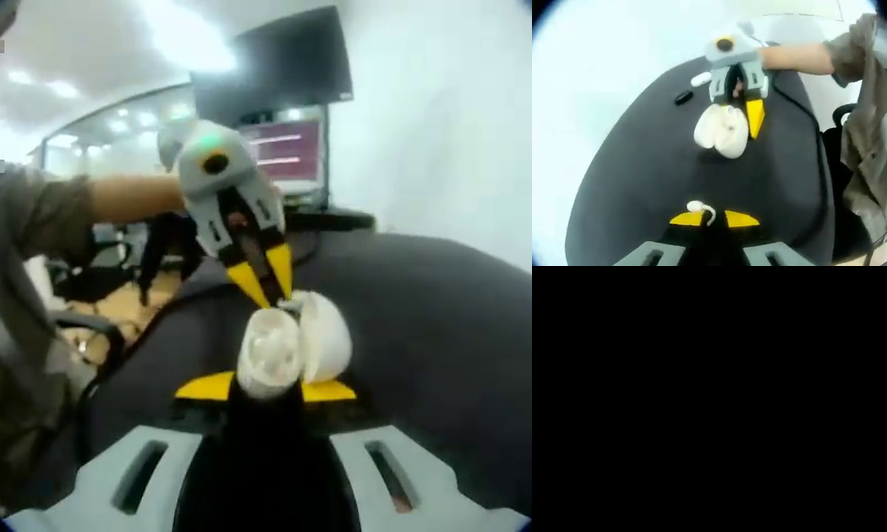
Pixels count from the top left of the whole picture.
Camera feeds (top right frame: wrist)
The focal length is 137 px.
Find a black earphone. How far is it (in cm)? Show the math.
Position in the image: (683, 97)
Opposite edges: (674, 103), (692, 91)
Size in the image = sqrt((692 - 674)^2 + (103 - 91)^2) = 22 px
True size ≈ 5.0 cm
Distance = focal length * true size / size in the image = 137 * 5.0 / 22 = 31.1 cm
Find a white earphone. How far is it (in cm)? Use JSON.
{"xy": [701, 79], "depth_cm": 32.0}
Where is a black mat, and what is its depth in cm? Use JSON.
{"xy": [646, 176], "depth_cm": 19.8}
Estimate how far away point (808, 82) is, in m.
0.55
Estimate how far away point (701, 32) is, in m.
0.52
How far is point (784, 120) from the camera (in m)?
0.17
